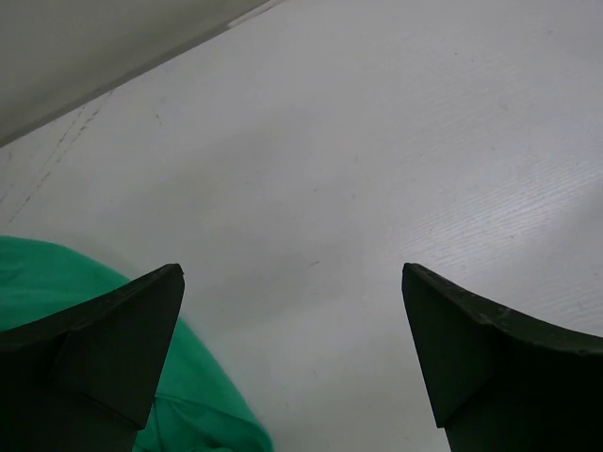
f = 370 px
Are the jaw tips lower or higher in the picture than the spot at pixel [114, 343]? higher
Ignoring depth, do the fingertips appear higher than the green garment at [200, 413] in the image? yes
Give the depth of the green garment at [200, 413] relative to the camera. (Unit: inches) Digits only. 11
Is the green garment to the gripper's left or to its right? left
